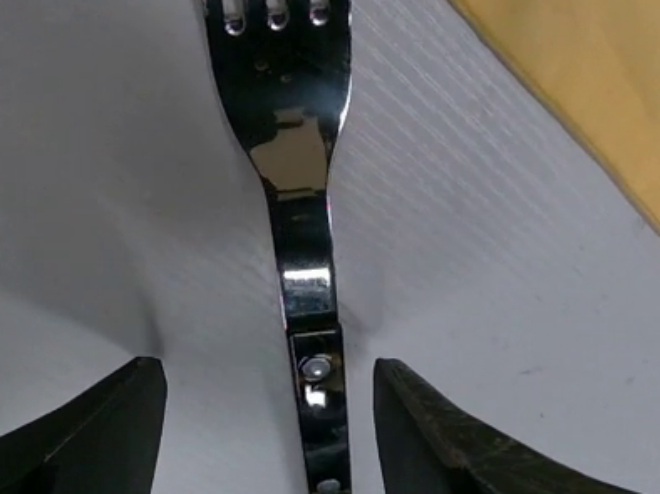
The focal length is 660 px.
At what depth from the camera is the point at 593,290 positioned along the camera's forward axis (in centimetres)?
15.3

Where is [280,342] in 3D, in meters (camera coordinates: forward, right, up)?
(0.151, -0.012, -0.022)

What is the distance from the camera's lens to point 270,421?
16.6 centimetres

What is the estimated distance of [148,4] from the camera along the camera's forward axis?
107 mm

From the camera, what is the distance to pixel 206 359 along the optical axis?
0.496 feet

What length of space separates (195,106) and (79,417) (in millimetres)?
57

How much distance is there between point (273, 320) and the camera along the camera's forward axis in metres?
0.15

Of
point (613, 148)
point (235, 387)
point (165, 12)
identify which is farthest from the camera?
point (235, 387)

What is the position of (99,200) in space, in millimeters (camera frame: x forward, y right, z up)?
(125, -44, 9)

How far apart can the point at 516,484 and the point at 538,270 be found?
80 mm

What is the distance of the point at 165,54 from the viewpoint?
111 mm

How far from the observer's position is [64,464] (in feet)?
0.27

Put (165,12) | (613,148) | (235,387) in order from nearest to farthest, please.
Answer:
(165,12), (613,148), (235,387)

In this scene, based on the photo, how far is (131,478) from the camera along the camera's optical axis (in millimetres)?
115

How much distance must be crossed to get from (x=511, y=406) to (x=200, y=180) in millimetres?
103

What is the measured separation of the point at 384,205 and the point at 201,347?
0.05 metres

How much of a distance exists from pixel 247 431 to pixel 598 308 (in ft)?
0.30

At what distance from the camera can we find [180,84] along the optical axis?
11.4cm

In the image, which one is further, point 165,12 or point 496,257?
point 496,257

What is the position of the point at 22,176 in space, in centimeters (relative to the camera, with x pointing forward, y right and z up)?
(12.0, -5.7, 1.3)

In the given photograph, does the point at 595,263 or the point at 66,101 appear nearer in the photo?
the point at 66,101

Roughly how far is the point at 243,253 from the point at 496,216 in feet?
0.17

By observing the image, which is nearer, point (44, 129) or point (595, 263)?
point (44, 129)
